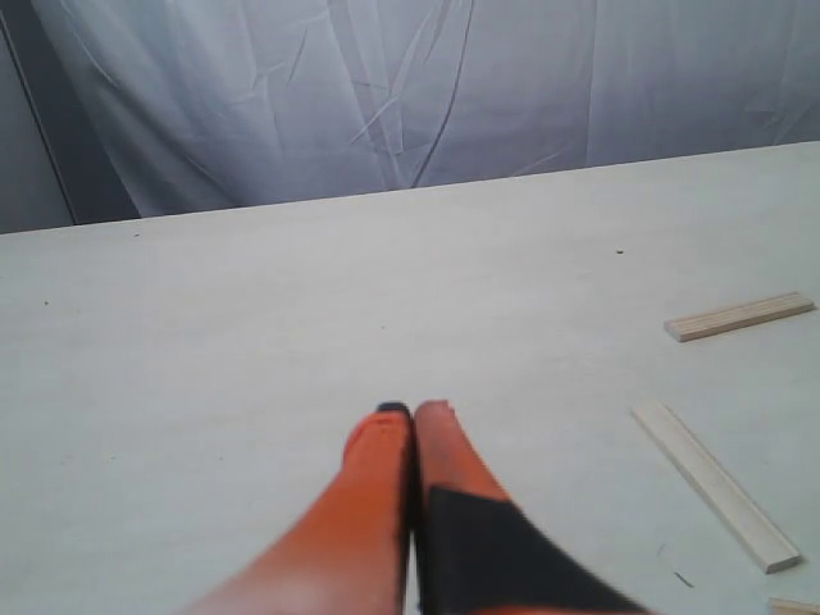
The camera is 27.0 cm above the tabletop.
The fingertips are 18.1 cm off the tabletop.
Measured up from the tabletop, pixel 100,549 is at 0.0 cm.
